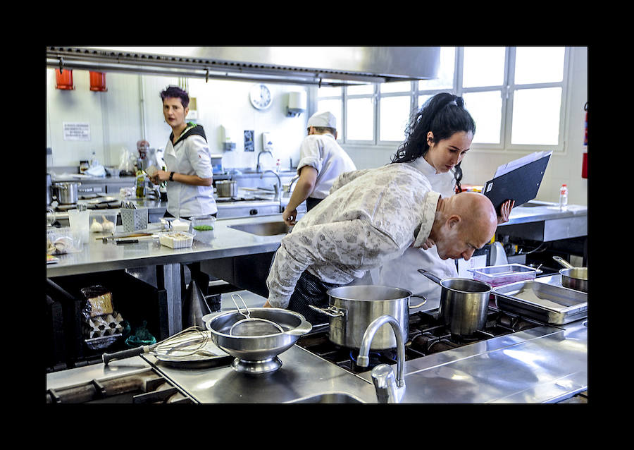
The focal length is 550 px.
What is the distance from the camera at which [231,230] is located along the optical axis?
364 cm

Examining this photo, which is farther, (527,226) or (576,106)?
(576,106)

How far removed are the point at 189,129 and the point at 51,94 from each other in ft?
15.3

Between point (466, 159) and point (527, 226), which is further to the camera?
point (466, 159)

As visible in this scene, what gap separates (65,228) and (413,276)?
1866 millimetres

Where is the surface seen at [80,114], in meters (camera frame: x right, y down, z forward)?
(-3.43, -1.60, 7.99)

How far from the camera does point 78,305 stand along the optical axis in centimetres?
272

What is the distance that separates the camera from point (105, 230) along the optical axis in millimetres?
3449

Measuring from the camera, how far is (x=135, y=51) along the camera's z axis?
301cm

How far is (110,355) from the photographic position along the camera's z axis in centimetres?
160

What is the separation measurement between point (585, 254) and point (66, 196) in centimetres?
468

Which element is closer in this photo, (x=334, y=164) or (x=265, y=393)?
(x=265, y=393)

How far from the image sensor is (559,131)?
6.34 metres

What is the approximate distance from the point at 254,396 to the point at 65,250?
1.88m

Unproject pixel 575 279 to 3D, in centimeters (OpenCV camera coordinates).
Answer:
(108, 23, 231)

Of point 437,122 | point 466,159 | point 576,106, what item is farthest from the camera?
point 466,159

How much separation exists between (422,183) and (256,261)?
167 centimetres

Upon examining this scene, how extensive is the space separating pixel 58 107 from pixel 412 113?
6.62m

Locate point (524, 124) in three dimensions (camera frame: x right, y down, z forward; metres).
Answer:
(2.56, -1.24, 6.80)

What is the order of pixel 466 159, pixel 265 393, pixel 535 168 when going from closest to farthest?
pixel 265 393 → pixel 535 168 → pixel 466 159

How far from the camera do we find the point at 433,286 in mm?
2436

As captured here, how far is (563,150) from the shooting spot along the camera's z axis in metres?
6.30

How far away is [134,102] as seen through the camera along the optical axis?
8.37 meters
